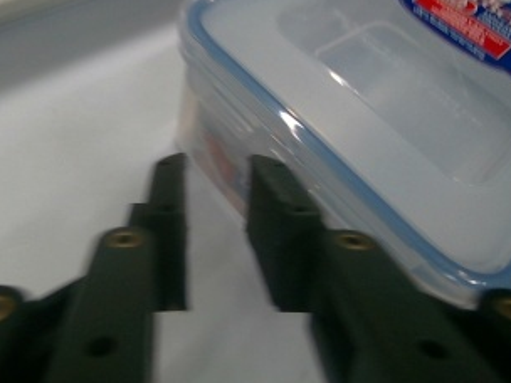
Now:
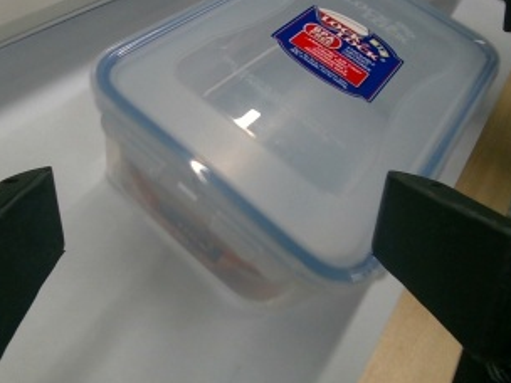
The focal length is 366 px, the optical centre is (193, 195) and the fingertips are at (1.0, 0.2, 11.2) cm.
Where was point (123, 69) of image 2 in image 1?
[216, 14]
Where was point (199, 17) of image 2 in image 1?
out of view
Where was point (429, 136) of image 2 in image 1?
out of view
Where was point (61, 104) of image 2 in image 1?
[133, 65]
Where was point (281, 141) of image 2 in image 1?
[401, 112]
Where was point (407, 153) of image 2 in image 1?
out of view
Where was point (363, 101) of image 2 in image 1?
[506, 77]
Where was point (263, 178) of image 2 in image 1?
[377, 152]
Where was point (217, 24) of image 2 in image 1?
out of view
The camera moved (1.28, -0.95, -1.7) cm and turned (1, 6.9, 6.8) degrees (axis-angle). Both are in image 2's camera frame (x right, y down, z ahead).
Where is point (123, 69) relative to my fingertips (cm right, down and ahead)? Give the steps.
Match in image 1: (216, 14)
Lens distortion: small
With the camera's turn undone = (216, 14) rotated by (-1, -6.9, -6.8) degrees = (151, 22)
Parallax in y = 22 - 69 = -47 px
Pixels from centre = 22 - 195 = -173 px
Depth = (focal length * move down - pixels from centre * move ahead) / parallax = (366 * (-0.95) - (-173) * (-1.7)) / (-47) = (-347.7 - 294.1) / (-47) = -641.8 / (-47) = 13.7 cm
Right of the camera = (x - centre x) * depth / focal length = (123 - 193) * 13.7 / 366 = -2.6 cm
Down from the camera = (y - centre y) * depth / focal length = (69 - 195) * 13.7 / 366 = -4.7 cm
From the fingertips = (right, down, depth) - fingertips = (-2.6, -4.7, 13.7) - (1.0, 0.2, 11.2) = (-3.6, -4.9, 2.5) cm
Between the fingers? no
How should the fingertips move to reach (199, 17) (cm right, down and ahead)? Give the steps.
Match in image 1: out of view, so can't triangulate
Estimated depth: about 15.8 cm
Right of the camera = (x - centre x) * depth / focal length = (199 - 193) * 15.8 / 366 = 0.3 cm
Down from the camera = (y - centre y) * depth / focal length = (17 - 195) * 15.8 / 366 = -7.7 cm
From the fingertips = (right, down, depth) - fingertips = (0.3, -7.7, 15.8) - (1.0, 0.2, 11.2) = (-0.7, -7.9, 4.6) cm
Between the fingers? no
